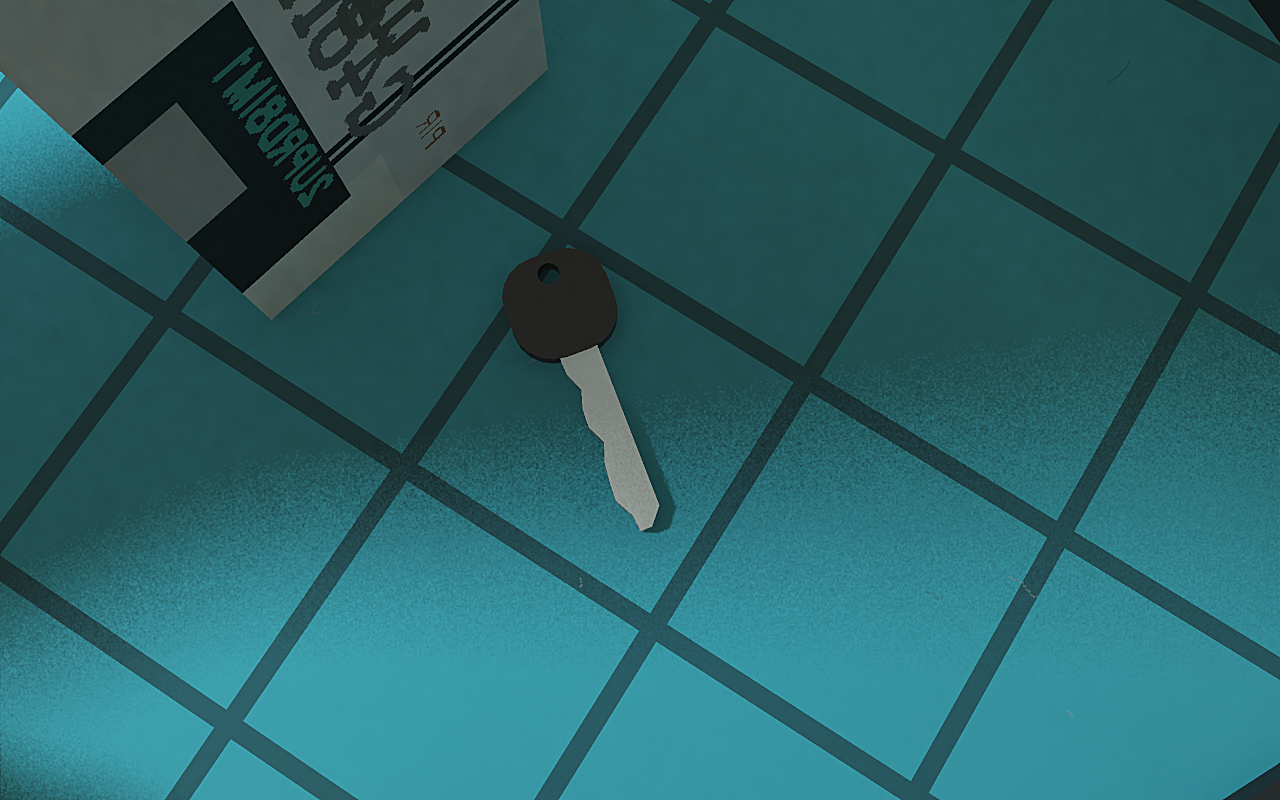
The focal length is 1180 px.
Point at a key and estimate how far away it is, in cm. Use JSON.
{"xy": [575, 342], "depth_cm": 21.0}
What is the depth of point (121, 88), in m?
0.14
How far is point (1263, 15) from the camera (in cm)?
12.8
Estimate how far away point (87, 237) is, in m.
0.22
